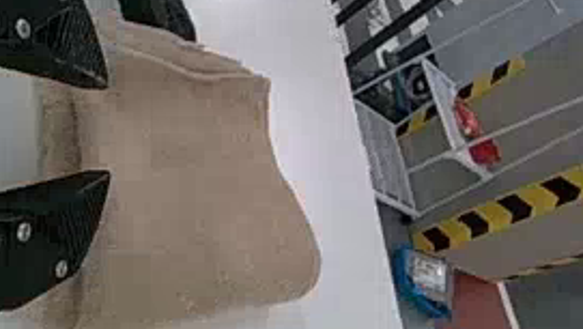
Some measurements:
### Measure the straight-line distance from the spot at pixel <459, 220> to the spot at pixel <528, 104>.
[A] 3.2ft [B] 8.6ft [C] 2.0ft [D] 5.3ft
C

### How far is the spot at pixel <459, 220> from where the picture was taken?
[A] 7.1ft [B] 1.8ft [C] 0.9ft [D] 3.5ft
A

### Give the depth of the spot at pixel <332, 97> relative to the camera.
[A] 3.0ft [B] 1.9ft
B

### What's the straight distance from the spot at pixel <332, 97> over to the spot at pixel <205, 278>?
[A] 1.1ft [B] 1.8ft
A

### What's the range from the camera to the spot at pixel <384, 7>?
[A] 12.6ft [B] 7.0ft
A

### How far back from the lens is the spot at pixel <115, 117>?
[A] 4.3ft [B] 9.4ft [C] 0.9ft [D] 2.0ft
C

